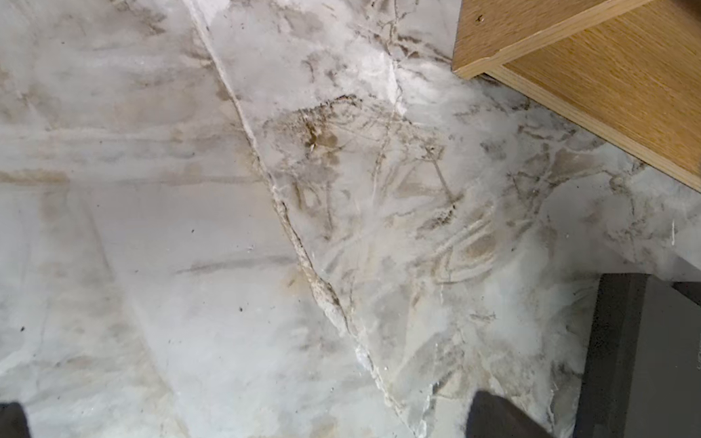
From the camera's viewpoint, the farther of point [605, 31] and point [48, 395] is point [605, 31].
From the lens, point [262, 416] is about 0.211 m away.
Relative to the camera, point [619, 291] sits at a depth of 0.327 m.
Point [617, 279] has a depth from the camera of 0.331 m.
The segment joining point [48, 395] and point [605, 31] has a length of 0.365 m.
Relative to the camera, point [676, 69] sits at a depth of 0.363 m.
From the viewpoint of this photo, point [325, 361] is 0.230 m away.
